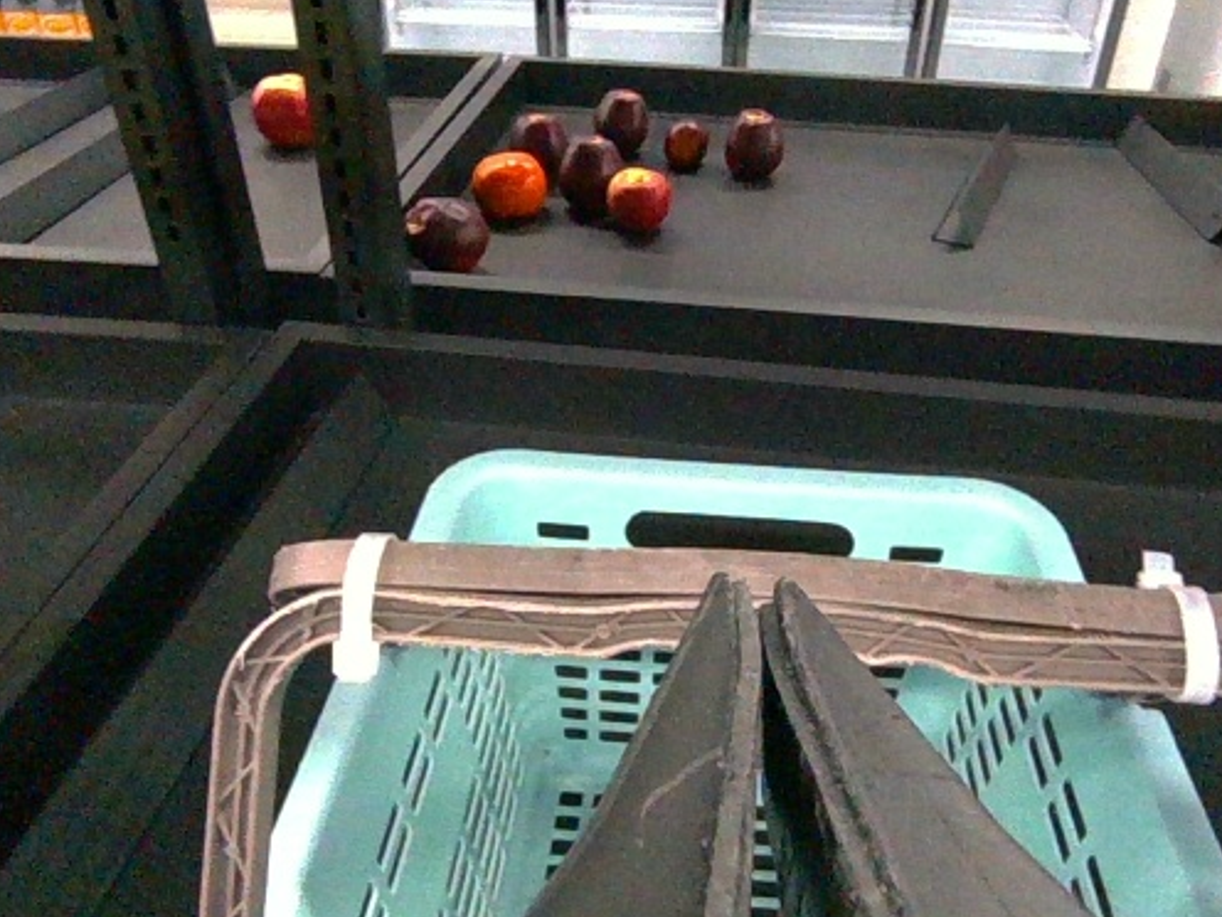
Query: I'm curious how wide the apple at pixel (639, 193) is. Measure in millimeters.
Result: 74
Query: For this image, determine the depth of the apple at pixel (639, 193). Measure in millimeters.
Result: 1136
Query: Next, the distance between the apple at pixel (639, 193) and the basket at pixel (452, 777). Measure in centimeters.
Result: 82.7
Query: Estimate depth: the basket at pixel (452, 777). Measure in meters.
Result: 0.411
